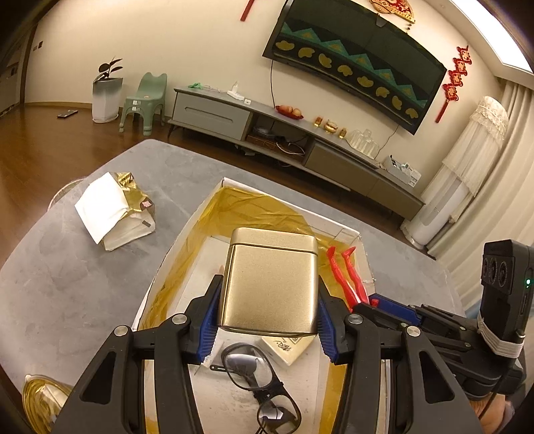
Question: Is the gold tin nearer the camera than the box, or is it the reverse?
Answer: gold tin

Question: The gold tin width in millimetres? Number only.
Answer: 45

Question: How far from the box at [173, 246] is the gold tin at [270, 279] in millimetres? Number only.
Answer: 116

